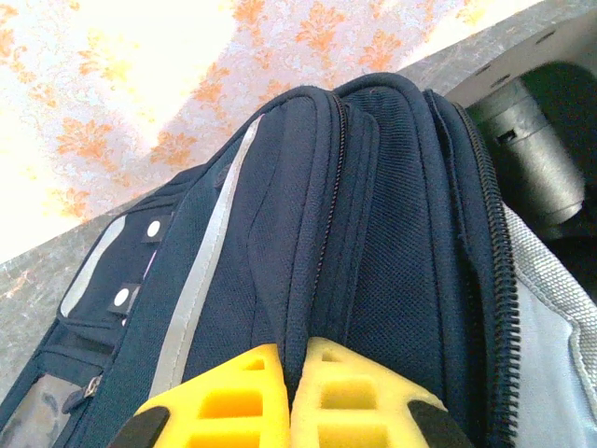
For this image, determine the depth of the surface at <314, 266>. Roughly is fine. Write numbers in words.
nine centimetres
Can you tell if the surface at <43, 21> is more than 50 centimetres away from the camera? (yes/no)
no
For this photo, is the surface at <374, 214> or the surface at <92, 352> closer to the camera?
the surface at <374, 214>
What's the range from the camera to the surface at <205, 347>? Roughly is fine. Write numbers in words.
thirteen centimetres
Depth reading at the surface at <456, 182>? Roughly is fine. Write numbers in words.
ten centimetres
Tell me the distance from the camera to the surface at <90, 166>. Roughly is fine. Write numbers in words.
forty-two centimetres
Roughly how far is the surface at <456, 182> from the surface at <43, 21> in the actual scene? Roughly is fine. Write numbers in words.
thirty-seven centimetres
